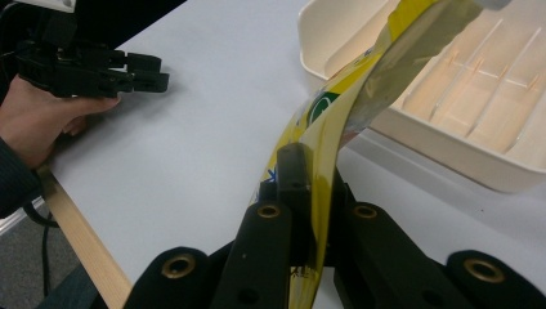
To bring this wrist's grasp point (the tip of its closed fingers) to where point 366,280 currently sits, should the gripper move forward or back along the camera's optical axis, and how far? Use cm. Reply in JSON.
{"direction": "back", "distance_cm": 5.5}

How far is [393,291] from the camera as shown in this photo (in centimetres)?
4.8

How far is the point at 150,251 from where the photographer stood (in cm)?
24.9

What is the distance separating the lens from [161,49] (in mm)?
419

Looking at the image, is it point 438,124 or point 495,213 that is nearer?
point 495,213

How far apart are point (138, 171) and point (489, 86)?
14.81 inches

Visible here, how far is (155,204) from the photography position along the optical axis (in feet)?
0.90

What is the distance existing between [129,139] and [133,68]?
0.09 metres

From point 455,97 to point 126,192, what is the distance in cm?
35.0

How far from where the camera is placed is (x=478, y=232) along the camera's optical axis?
0.22 metres

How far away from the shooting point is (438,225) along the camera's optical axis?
22.3cm

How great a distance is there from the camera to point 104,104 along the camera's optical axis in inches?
12.16

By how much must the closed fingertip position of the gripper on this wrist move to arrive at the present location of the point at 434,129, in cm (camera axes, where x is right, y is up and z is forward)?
(11.5, 2.6, 10.1)

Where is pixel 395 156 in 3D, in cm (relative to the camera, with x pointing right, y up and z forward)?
(11.6, -0.2, 26.2)

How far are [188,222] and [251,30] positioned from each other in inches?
11.42

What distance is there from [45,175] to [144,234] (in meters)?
0.17

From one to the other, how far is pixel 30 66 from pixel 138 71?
3.72 inches

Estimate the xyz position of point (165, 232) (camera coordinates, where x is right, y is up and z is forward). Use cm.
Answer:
(-9.8, -7.2, 25.7)

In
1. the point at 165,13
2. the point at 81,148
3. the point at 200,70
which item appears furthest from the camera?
the point at 165,13

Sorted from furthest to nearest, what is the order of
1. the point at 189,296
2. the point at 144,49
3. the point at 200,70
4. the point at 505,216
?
the point at 144,49 > the point at 200,70 > the point at 505,216 > the point at 189,296

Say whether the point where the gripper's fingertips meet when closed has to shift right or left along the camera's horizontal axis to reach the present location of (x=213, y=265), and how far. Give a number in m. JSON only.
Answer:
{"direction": "left", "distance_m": 0.022}

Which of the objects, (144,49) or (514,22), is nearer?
(514,22)

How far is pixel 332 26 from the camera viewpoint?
0.29 m

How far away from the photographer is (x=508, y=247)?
207 mm

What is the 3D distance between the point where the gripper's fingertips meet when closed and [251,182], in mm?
163

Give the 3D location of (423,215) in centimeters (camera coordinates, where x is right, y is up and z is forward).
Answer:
(12.4, -5.1, 22.9)

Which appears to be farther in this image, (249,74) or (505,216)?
(249,74)
